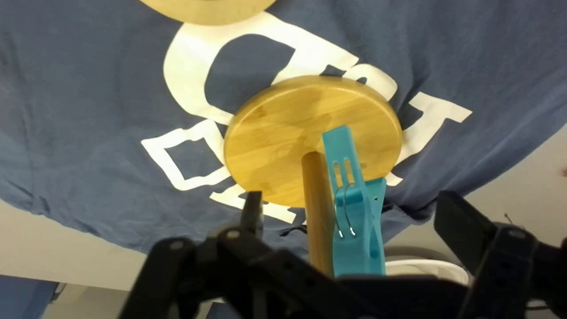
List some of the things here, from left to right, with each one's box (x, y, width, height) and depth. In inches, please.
- navy blue t-shirt: [0, 0, 567, 252], 10.8 in
- wooden paper towel holder: [224, 76, 178, 200], 11.2 in
- blue plastic clothespin: [323, 126, 63, 150], 8.3 in

